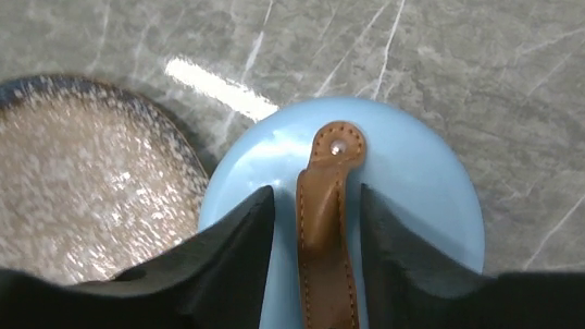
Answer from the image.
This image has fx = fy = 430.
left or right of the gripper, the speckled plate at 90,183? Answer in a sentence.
To reach the speckled plate at 90,183, the hand has to go left.
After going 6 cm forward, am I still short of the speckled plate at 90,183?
yes
